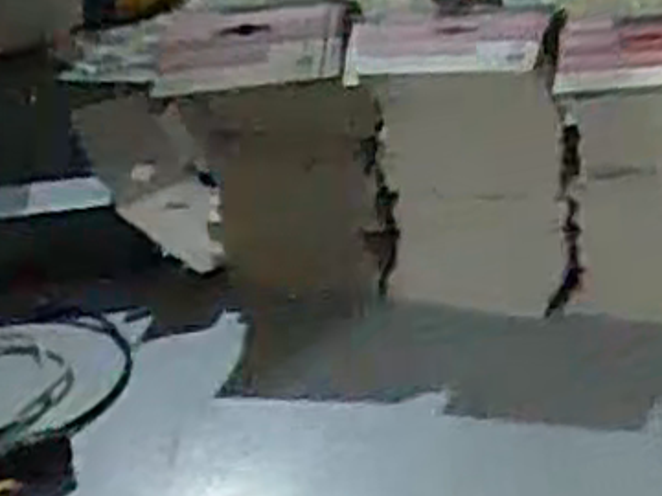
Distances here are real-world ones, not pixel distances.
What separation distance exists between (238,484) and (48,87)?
0.408 meters

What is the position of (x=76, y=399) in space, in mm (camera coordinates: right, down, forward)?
(-138, 83, 731)

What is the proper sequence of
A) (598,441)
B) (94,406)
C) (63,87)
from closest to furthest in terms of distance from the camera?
(598,441)
(94,406)
(63,87)

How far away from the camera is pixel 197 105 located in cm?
78.9

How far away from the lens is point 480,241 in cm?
75.8

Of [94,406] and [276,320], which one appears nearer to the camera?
[94,406]

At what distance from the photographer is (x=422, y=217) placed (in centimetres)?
76.2

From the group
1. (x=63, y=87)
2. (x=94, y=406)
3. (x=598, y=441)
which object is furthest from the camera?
(x=63, y=87)

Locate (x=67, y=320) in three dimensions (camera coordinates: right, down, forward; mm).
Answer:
(-156, 44, 805)

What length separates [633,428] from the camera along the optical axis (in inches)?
25.85

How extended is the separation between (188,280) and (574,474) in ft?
0.950

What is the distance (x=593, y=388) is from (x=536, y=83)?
0.173 meters

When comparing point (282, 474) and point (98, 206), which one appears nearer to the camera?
point (282, 474)

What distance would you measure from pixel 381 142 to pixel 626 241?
14.7 cm

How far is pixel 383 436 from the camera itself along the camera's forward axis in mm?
670

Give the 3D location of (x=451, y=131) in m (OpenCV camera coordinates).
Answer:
(0.067, -0.064, 0.738)

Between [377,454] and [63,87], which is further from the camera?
[63,87]

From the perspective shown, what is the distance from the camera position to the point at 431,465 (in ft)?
2.127

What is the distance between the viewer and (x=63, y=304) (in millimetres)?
811

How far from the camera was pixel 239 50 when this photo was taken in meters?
0.788

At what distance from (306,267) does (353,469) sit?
170mm

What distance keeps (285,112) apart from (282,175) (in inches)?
1.45

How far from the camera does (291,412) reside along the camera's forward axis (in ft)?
2.295
